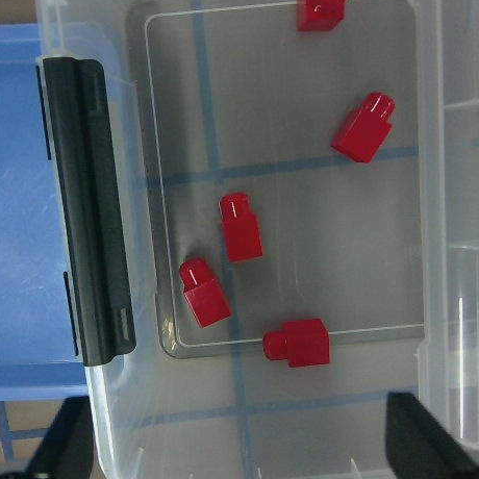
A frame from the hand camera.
(1) How wide should I open the fingers to get around the red block at (363, 132), in centimetres?
Solution: I'd say 3.7 cm.
(2) Tell me the distance from the camera to the red block at (363, 132). Give it in centimetres.
Solution: The camera is 40.0 cm from the red block at (363, 132).
(3) How much does the red block at (363, 132) measure along its longest side, in centimetres?
Solution: Around 5.9 cm long.
